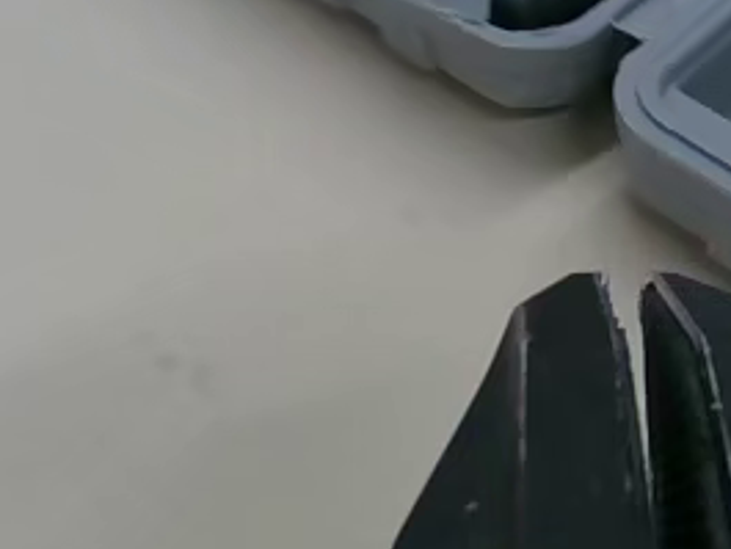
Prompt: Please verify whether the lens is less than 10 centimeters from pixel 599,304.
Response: Yes.

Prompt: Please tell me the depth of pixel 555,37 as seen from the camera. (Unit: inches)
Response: Close to 8.2 inches.

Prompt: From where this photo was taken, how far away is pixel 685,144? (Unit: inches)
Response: Somewhere near 7.1 inches.

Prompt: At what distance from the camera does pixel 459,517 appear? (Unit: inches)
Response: Around 2.5 inches.

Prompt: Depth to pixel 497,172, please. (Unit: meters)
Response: 0.202 meters or so.

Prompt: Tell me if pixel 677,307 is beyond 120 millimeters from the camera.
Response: No.

